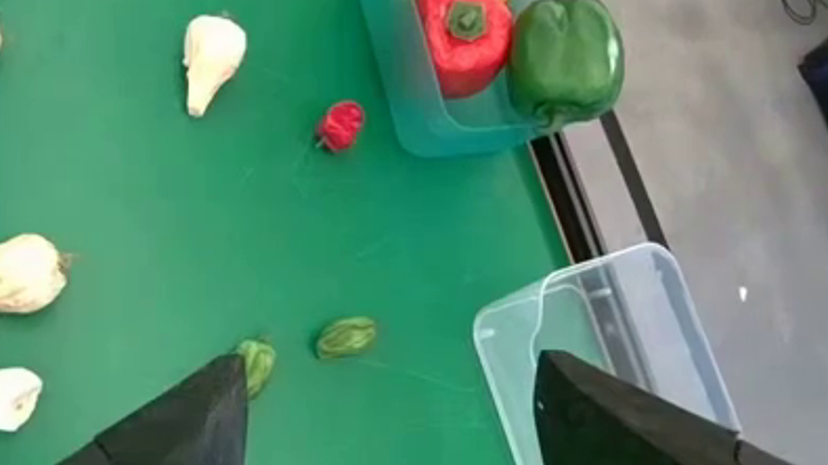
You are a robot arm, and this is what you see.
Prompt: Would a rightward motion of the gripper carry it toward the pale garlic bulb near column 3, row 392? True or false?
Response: False.

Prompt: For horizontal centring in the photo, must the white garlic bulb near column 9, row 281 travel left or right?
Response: right

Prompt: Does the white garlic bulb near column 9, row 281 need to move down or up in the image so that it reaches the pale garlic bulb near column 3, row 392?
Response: down

